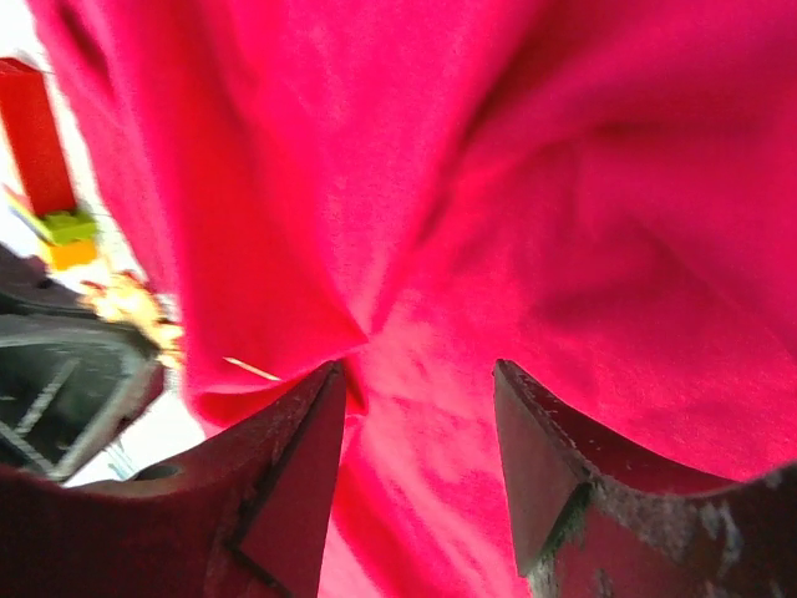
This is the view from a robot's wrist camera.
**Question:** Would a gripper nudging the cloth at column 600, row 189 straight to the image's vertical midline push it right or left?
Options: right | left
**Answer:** left

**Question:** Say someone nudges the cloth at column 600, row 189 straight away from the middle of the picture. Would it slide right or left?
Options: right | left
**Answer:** right

